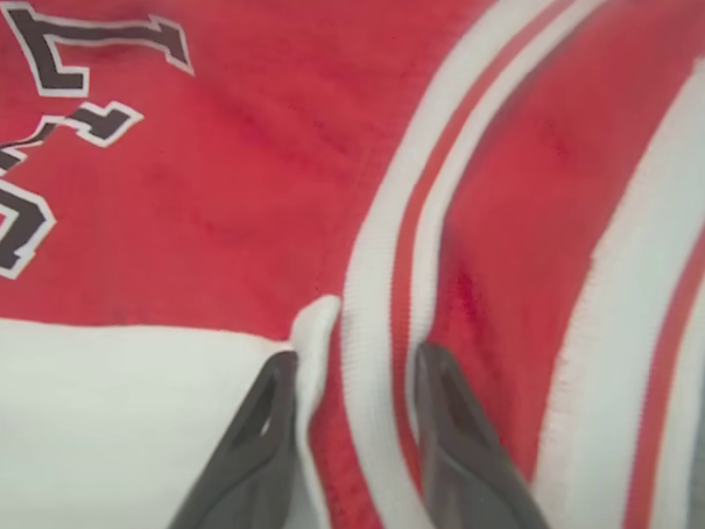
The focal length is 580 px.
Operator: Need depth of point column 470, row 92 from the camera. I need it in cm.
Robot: Looks like 11.0 cm.
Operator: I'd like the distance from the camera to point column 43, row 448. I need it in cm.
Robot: Looks like 10.1 cm.
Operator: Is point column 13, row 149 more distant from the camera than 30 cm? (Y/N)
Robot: N
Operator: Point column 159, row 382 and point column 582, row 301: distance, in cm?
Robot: That's roughly 7.4 cm.
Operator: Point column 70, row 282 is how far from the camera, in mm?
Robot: Looks like 118 mm.
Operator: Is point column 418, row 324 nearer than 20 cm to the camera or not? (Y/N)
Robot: Y
